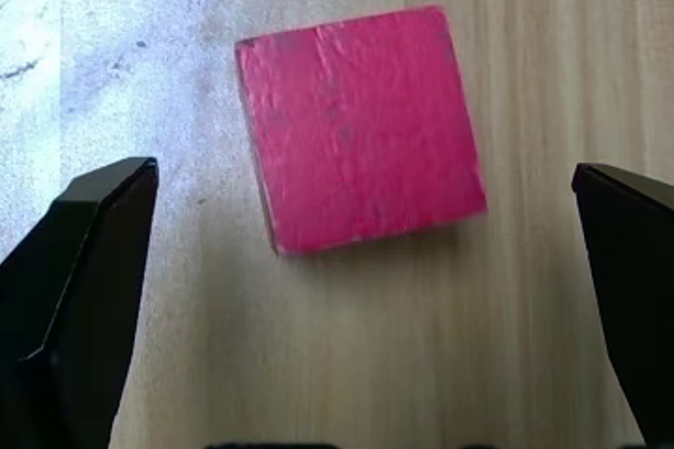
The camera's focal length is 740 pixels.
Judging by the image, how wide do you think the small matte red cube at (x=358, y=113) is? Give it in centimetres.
roughly 4.0 cm
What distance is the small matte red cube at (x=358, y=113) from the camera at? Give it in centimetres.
roughly 13.7 cm
